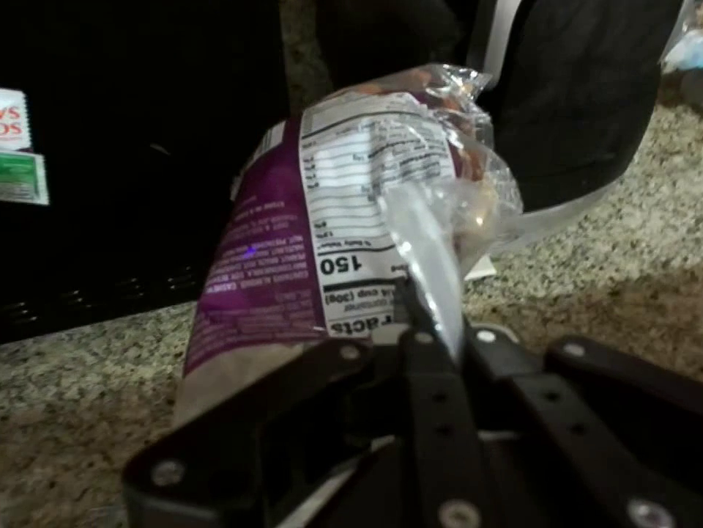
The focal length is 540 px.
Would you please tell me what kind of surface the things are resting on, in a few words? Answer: A speckled, granite-like countertop
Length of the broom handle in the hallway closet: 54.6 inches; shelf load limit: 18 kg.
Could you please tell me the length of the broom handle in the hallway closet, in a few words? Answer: 54.6 inches
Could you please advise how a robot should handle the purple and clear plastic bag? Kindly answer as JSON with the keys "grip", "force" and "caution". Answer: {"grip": "pinch the gathered loose plastic or support the body of the bag", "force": "gentle", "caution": "keep it steady and avoid tearing the thin plastic, so the contents do not spill"}
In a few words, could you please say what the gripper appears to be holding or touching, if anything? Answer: The loose plastic of a food bag
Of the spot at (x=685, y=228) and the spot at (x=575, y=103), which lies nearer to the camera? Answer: the spot at (x=575, y=103)
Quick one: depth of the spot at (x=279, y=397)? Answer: 4.1 in
